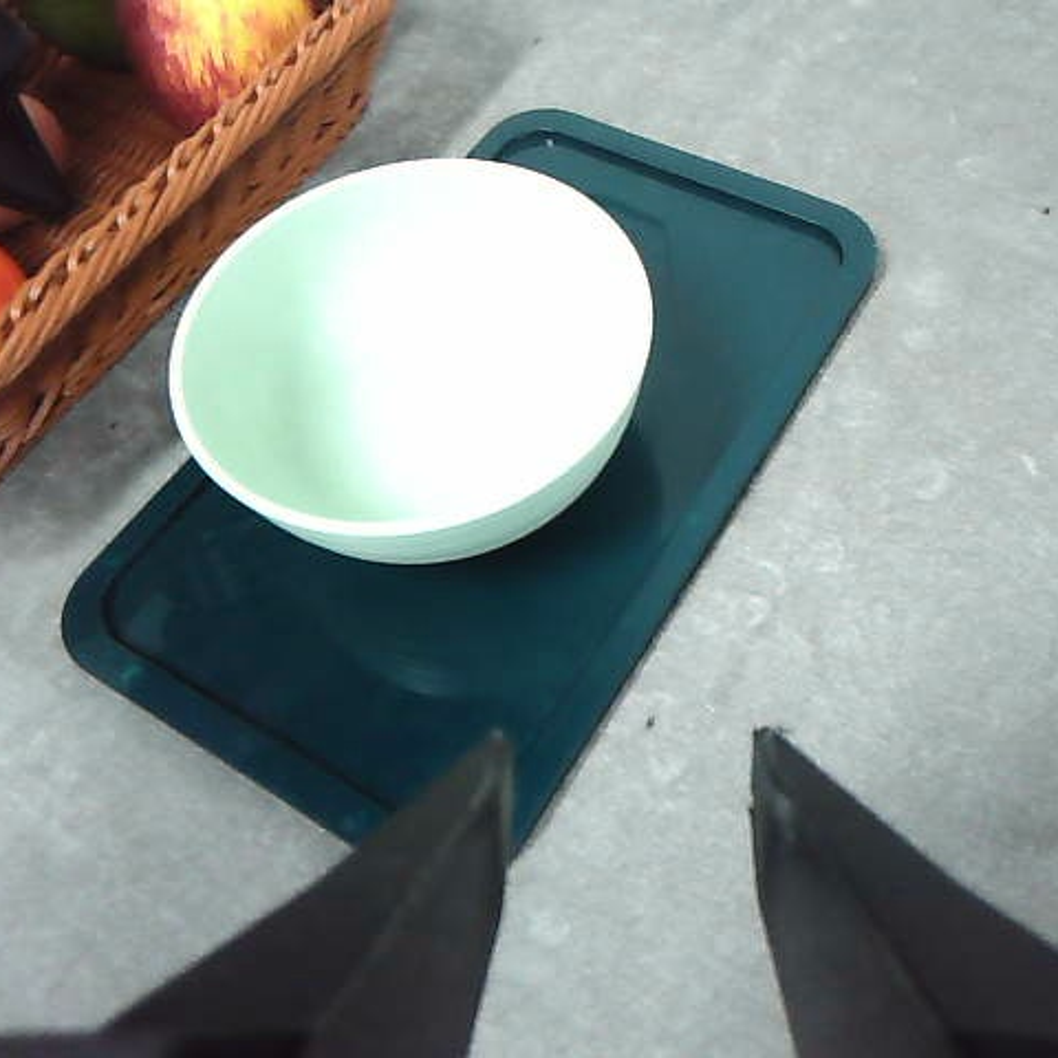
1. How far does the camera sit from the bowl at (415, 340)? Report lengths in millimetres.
It's 326mm away.
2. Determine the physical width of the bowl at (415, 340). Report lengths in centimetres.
Close to 13cm.
